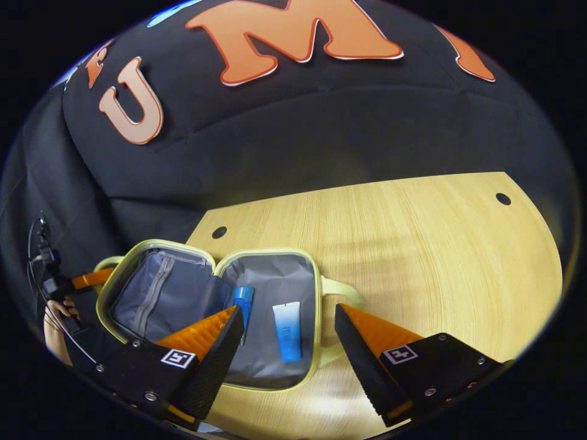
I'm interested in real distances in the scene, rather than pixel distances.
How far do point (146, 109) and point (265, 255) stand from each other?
52.6 centimetres

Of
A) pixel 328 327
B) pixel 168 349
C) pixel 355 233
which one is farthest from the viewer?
pixel 355 233

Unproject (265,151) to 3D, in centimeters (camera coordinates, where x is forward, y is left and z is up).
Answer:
(45.5, 6.6, 19.2)

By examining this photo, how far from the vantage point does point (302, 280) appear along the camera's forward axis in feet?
1.149

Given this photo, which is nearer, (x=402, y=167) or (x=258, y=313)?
(x=258, y=313)

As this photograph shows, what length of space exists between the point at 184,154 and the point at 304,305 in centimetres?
51.6

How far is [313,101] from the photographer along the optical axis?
13.12 inches

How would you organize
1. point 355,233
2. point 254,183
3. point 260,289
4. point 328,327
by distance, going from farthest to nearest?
point 254,183 → point 355,233 → point 260,289 → point 328,327

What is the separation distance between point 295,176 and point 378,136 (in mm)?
253

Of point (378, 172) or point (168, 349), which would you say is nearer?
point (168, 349)

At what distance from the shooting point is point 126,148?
0.418 meters

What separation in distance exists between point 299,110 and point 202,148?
0.271m

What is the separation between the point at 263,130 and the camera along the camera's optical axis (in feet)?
1.319

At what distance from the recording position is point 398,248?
359 millimetres

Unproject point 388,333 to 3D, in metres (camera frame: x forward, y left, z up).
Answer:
(0.089, -0.058, -0.076)

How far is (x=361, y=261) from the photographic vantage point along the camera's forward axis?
369mm

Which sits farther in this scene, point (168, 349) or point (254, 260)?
point (254, 260)

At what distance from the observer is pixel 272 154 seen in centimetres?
46.2

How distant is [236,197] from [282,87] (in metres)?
0.406

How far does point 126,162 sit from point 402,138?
2.718ft

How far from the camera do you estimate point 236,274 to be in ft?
1.315

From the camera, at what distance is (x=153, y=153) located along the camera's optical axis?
446 mm

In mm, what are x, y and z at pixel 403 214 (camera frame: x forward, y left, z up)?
(418, -261, 17)
